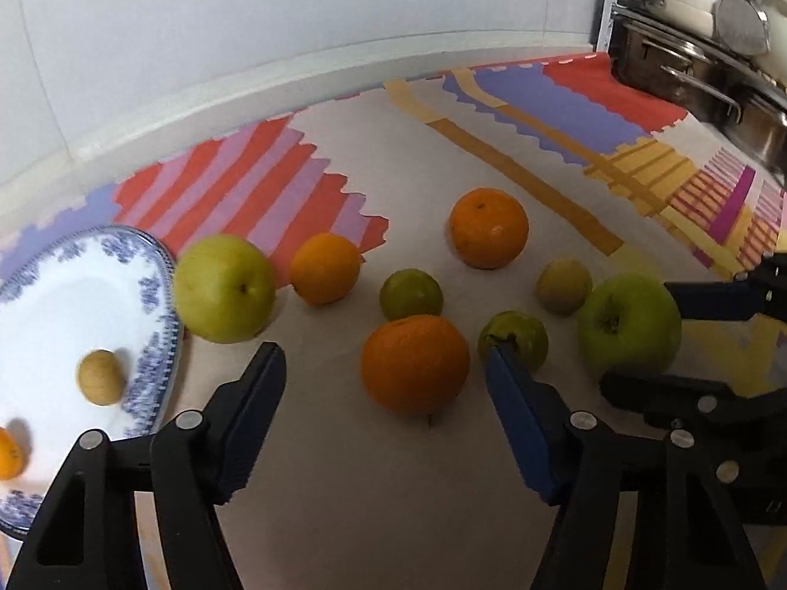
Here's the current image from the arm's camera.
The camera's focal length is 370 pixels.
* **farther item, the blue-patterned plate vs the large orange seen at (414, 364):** The blue-patterned plate
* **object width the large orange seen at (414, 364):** 3.8 cm
